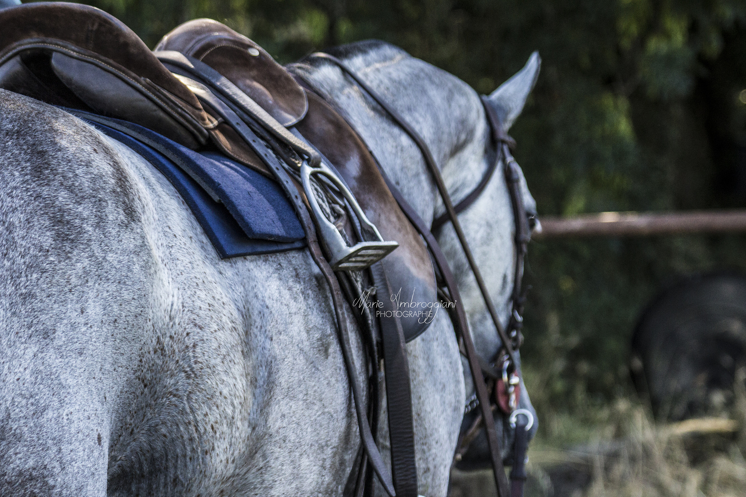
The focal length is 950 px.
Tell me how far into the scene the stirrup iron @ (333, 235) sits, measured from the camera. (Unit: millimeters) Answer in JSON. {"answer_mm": 1105}
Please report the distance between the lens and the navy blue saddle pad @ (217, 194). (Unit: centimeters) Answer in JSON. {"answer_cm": 104.0}
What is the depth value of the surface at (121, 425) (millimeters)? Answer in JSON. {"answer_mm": 924}
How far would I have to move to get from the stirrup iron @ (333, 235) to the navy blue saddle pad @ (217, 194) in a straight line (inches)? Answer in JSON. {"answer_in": 5.8}
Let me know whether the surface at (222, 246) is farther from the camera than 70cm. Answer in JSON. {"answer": true}
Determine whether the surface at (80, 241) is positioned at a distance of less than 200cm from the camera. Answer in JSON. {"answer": true}
